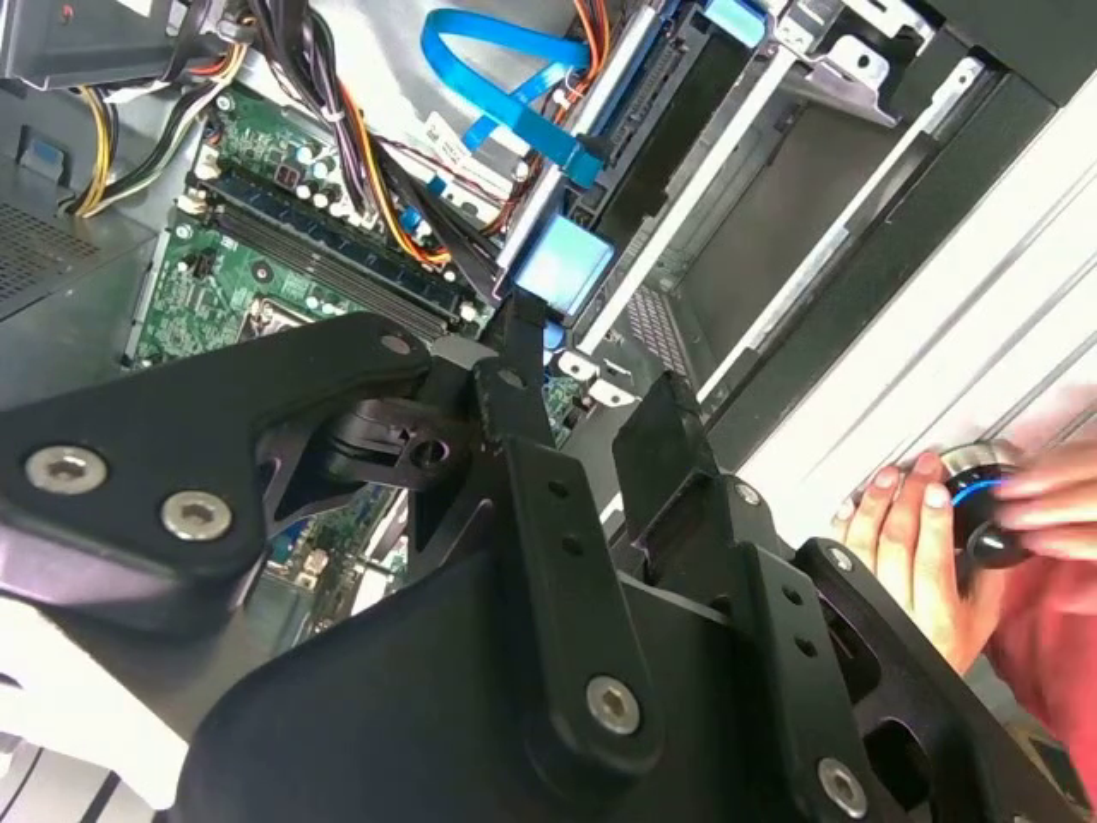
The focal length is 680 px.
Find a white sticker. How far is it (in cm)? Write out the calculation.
Pixel: (443, 138)
Opposite edges: (429, 119), (462, 163)
Size in pixels = √((462 - 429)² + (163 - 119)²) = 55 px
Physical size ≈ 2.4 cm
Depth = focal length × physical size / size in pixels = 680 × 2.4 / 55 = 29.7 cm
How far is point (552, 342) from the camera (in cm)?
22.4
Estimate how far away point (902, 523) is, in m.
0.425
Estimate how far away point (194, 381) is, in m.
0.083
